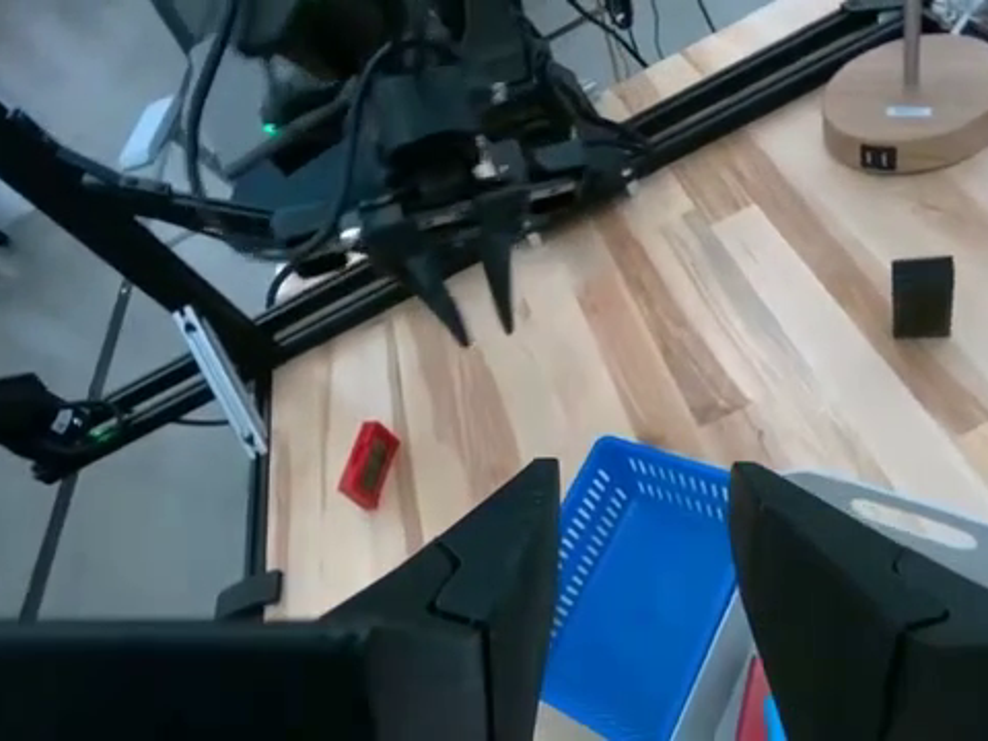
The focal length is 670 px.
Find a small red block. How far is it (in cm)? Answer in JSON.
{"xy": [373, 451], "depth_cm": 53.9}
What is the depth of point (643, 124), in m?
0.677
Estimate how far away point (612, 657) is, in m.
0.400
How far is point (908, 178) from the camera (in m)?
0.536
